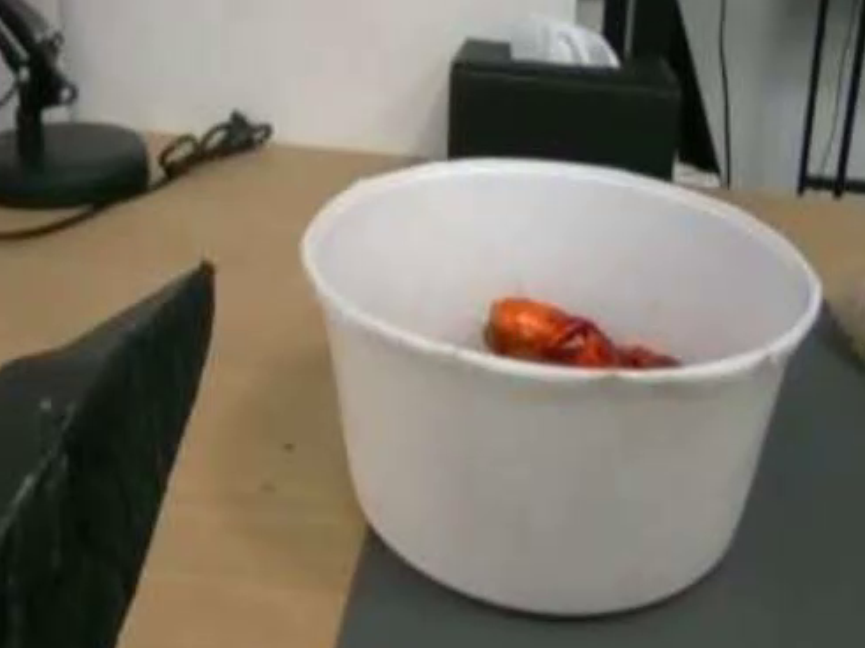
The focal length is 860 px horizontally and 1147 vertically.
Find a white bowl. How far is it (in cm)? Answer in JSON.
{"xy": [554, 490], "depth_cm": 31.3}
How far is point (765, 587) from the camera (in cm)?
36.6
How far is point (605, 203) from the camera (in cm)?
48.7
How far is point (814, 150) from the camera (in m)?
2.999
